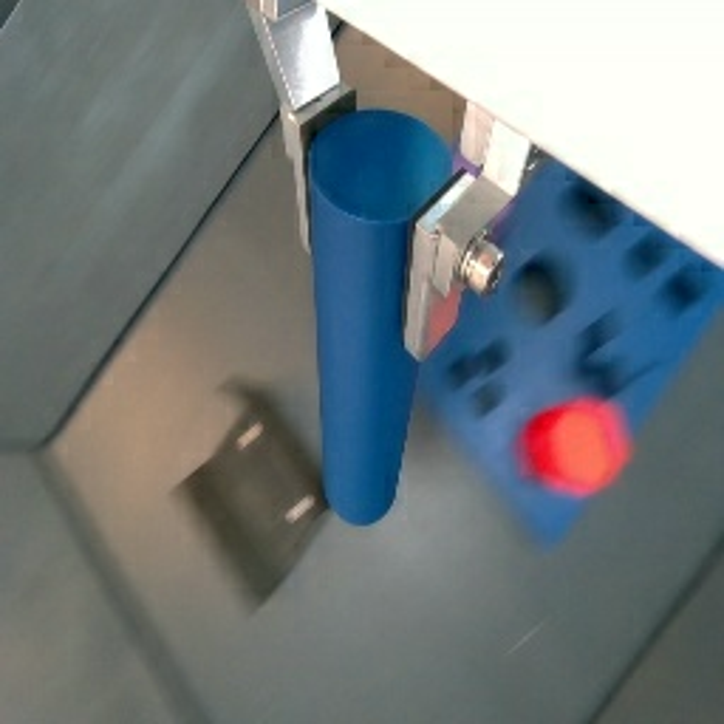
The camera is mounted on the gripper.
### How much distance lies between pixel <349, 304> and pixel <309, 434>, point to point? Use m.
approximately 0.314 metres

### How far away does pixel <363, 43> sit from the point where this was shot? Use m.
approximately 0.472 metres

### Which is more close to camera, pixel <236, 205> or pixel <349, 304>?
pixel <349, 304>

